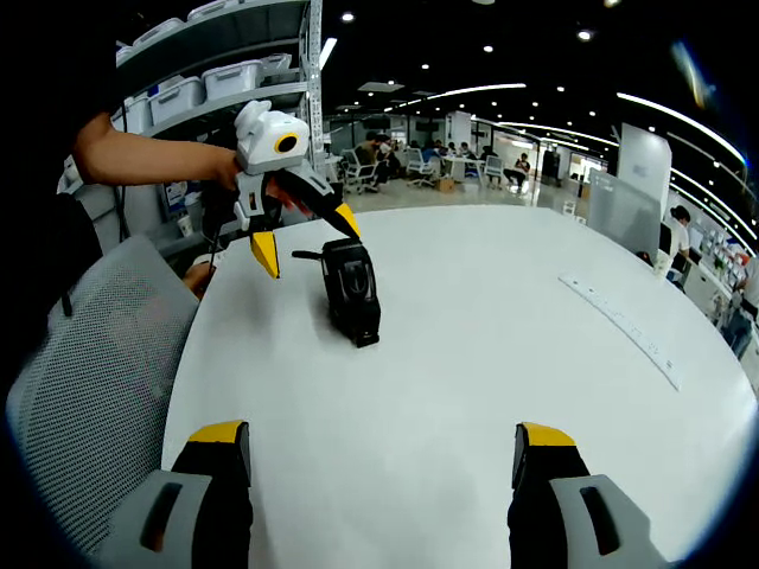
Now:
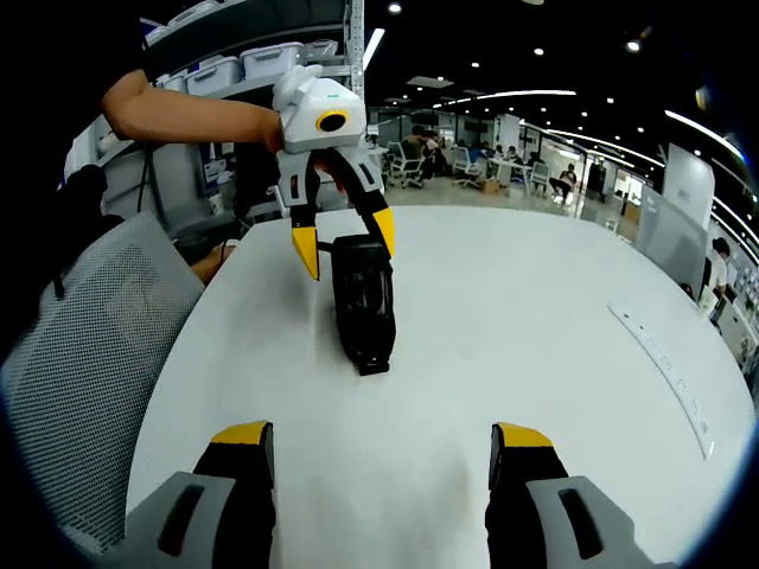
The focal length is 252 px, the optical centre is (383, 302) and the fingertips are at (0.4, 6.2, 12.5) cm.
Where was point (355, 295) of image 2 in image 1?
[349, 283]
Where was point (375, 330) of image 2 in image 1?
[365, 310]
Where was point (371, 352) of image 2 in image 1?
[364, 327]
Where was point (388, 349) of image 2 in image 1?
[376, 325]
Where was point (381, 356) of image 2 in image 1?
[372, 330]
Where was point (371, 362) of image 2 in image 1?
[365, 335]
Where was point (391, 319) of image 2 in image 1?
[376, 301]
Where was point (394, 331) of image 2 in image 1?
[379, 311]
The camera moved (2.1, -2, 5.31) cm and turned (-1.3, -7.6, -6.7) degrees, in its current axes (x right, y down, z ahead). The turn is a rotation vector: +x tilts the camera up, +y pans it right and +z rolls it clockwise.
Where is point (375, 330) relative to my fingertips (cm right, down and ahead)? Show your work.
Same point in image 1: (365, 310)
Lens distortion: small
Corrected for the turn = (365, 310) rotated by (1.3, 7.6, 6.7) degrees = (398, 304)
Parallax in y = 304 − 330 = -26 px
Pixels from centre = 304 − 302 = 2 px
Depth = (focal length × move down − pixels from centre × move ahead) ÷ parallax = (252 × (-2) − 2 × 5.31) ÷ (-26) = (-504 − 10.62) ÷ (-26) = -514.62 ÷ (-26) = 19.8 cm
Right of the camera = (x − centre x) × depth ÷ focal length = (375 − 383) × 19.8 ÷ 252 = -0.6 cm
Down from the camera = (y − centre y) × depth ÷ focal length = (330 − 302) × 19.8 ÷ 252 = 2.2 cm
From the fingertips = (right, down, depth) − fingertips = (-0.6, 2.2, 19.8) − (0.4, 6.2, 12.5) = (-1.0, -4.0, 7.3) cm
Between the fingers? no
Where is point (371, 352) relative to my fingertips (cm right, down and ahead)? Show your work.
Same point in image 1: (364, 327)
Lens distortion: small
Corrected for the turn = (364, 327) rotated by (1.3, 7.6, 6.7) degrees = (395, 321)
Parallax in y = 321 − 352 = -31 px
Pixels from centre = 321 − 302 = 19 px
Depth = (focal length × move down − pixels from centre × move ahead) ÷ parallax = (252 × (-2) − 19 × 5.31) ÷ (-31) = (-504 − 100.89) ÷ (-31) = -604.89 ÷ (-31) = 19.5 cm
Right of the camera = (x − centre x) × depth ÷ focal length = (371 − 383) × 19.5 ÷ 252 = -0.9 cm
Down from the camera = (y − centre y) × depth ÷ focal length = (352 − 302) × 19.5 ÷ 252 = 3.9 cm
From the fingertips = (right, down, depth) − fingertips = (-0.9, 3.9, 19.5) − (0.4, 6.2, 12.5) = (-1.3, -2.3, 7.0) cm
Between the fingers? no
